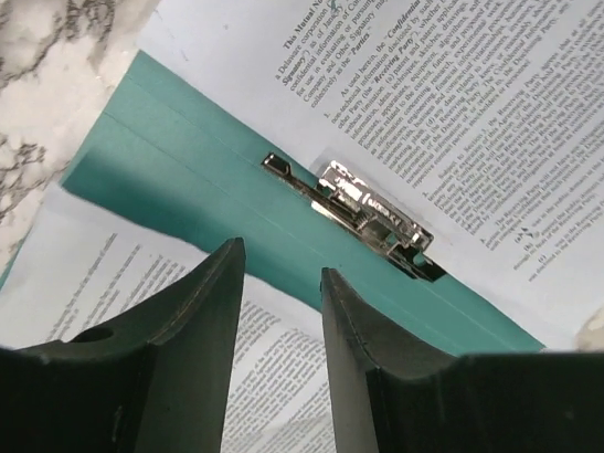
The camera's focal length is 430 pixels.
the camera and the spot at <444, 171> less than 12 in apart? True or false? True.
Does the spot at <590, 126> fall at a range of less than 4.5 in from the camera? True or false? False.
Say the depth of the spot at <551, 345>. In inches, please. 11.5
If you stretched a string from the spot at <306, 243> straight to the spot at <551, 345>, how long would it be? In inches, please. 7.4
What depth would a depth sensor at the camera report for the spot at <293, 0>? In inches, please. 7.4
Depth to the spot at <306, 243>, please. In inches, please. 9.6
How far is the spot at <451, 73> from where the picture was taken? In inches, please. 8.2
